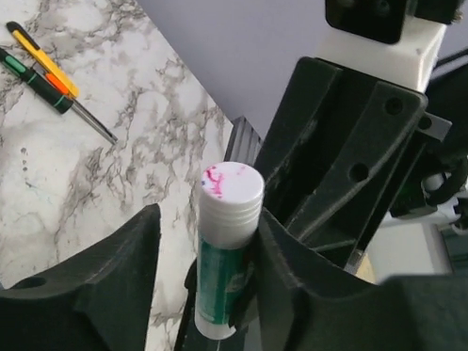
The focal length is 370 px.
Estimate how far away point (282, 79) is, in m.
0.723
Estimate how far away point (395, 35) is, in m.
0.164
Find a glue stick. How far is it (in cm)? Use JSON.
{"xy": [232, 191], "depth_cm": 11.3}
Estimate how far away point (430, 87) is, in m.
0.228
